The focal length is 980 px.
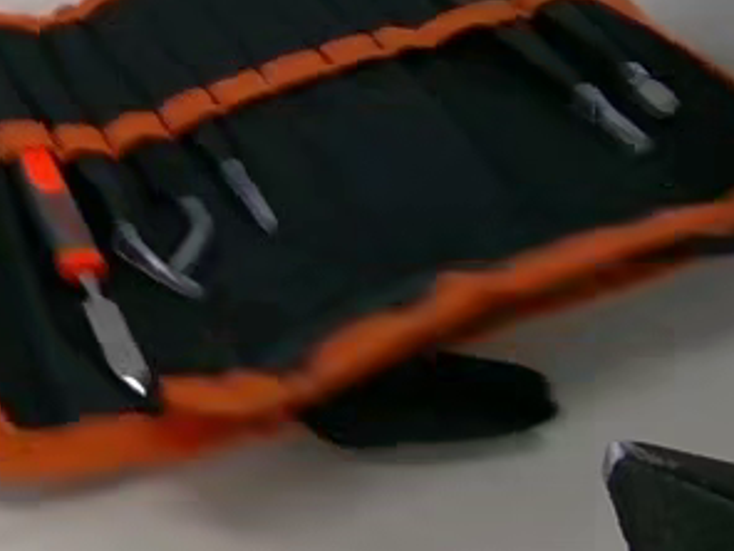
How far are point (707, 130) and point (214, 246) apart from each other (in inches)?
4.80

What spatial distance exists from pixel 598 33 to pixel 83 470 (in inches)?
7.21

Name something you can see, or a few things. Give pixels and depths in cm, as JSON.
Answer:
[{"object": "black strap", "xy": [422, 398], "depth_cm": 18.4}, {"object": "orange handle", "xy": [53, 227], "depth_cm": 20.9}]

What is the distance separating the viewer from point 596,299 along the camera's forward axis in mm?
206

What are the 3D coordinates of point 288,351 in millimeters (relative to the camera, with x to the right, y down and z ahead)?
(-15, 14, 182)

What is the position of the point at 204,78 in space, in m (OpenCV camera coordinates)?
(-0.044, -0.052, 0.261)

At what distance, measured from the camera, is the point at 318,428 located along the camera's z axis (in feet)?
0.58

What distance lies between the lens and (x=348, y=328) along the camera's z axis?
17.8cm

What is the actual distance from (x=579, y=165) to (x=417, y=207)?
0.04 metres

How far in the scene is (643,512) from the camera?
0.325ft

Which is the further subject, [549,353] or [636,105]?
[636,105]

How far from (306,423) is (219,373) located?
0.02 metres

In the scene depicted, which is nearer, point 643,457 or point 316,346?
point 643,457

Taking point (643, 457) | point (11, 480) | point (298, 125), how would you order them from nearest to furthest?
point (643, 457), point (11, 480), point (298, 125)

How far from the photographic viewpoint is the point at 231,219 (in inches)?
8.86

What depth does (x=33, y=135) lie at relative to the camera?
232 millimetres

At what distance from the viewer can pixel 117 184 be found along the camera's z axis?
0.23 meters

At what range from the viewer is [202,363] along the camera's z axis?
0.621 ft
